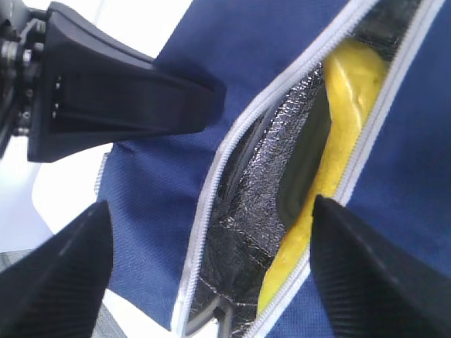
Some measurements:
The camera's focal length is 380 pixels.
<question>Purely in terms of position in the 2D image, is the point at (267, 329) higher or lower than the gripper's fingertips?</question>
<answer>lower</answer>
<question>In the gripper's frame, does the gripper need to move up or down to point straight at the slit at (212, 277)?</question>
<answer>down</answer>
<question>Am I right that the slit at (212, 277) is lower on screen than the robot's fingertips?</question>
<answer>yes</answer>
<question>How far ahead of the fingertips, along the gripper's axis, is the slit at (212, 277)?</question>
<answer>12.2 centimetres</answer>
